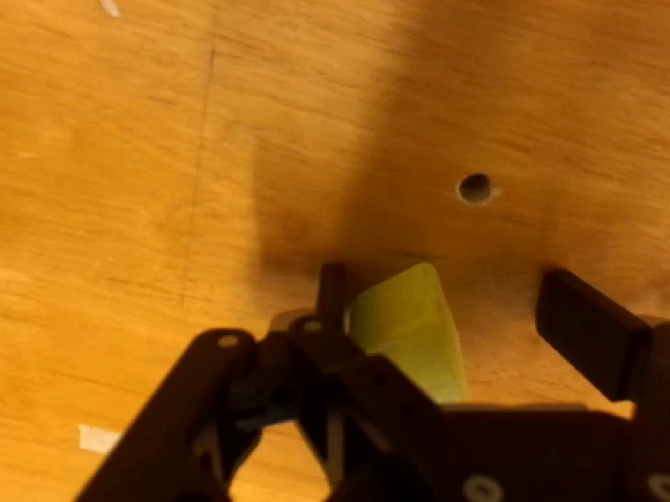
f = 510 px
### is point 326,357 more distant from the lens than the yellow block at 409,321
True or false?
false

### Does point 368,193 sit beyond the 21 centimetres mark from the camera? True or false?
false

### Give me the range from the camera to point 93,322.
18.1 centimetres

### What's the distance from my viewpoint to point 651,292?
14.8 centimetres

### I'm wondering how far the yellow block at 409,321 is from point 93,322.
11.2 centimetres

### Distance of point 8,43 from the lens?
14.4 centimetres

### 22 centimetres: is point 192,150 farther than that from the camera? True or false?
false

